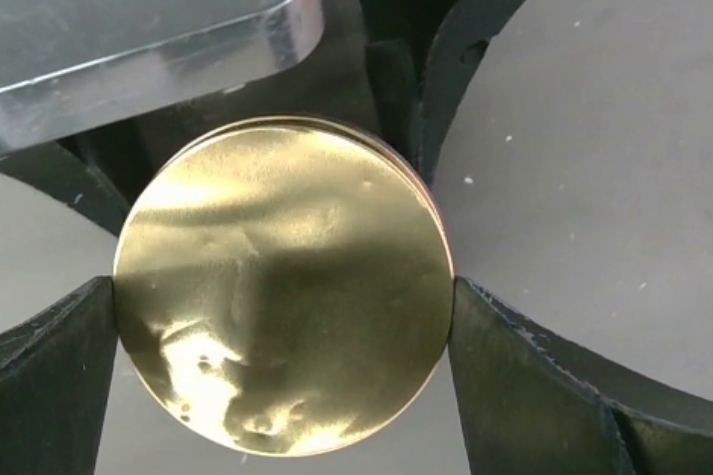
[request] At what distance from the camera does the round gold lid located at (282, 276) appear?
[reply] about 14 cm
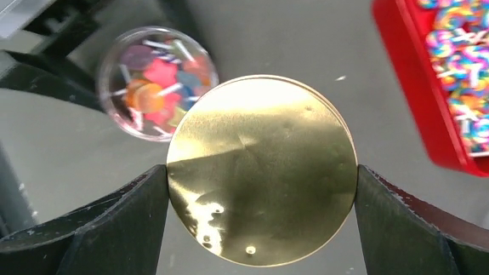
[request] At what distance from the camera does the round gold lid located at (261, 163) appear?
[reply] about 14 cm
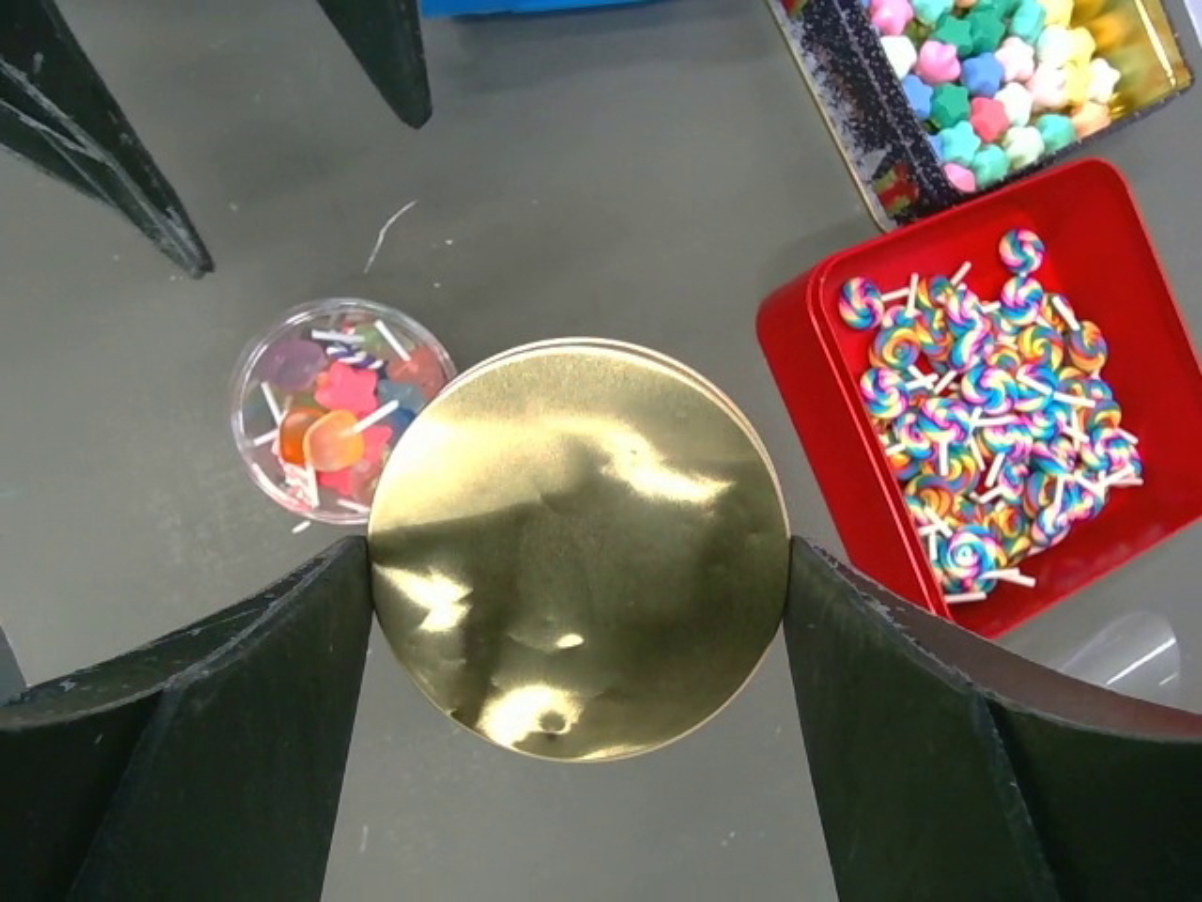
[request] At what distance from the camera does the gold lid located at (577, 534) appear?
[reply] about 14 cm
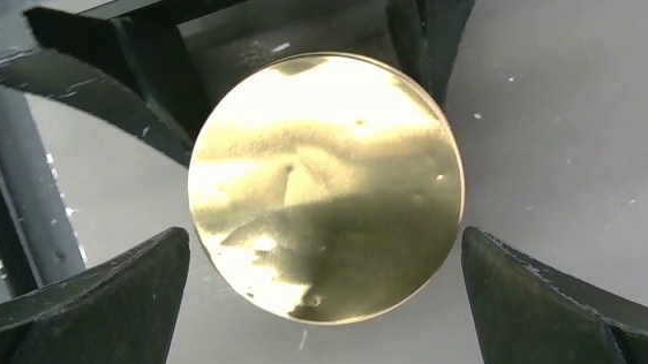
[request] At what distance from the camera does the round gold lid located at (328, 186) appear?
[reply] about 13 cm
